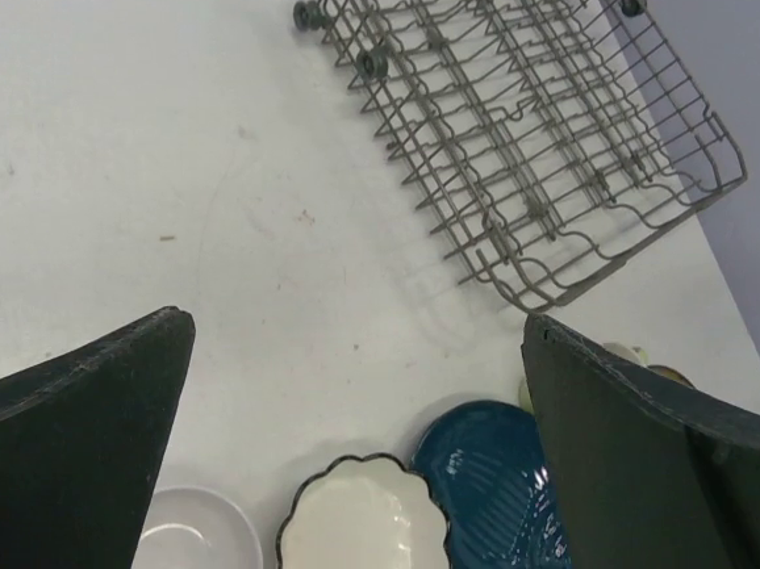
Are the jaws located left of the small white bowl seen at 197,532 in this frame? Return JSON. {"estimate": false}
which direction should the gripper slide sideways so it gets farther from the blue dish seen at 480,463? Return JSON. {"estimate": "left"}
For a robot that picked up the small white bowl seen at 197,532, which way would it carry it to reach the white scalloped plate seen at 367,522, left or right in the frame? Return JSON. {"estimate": "right"}
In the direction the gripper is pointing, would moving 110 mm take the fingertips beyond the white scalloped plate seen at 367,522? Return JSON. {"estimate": true}
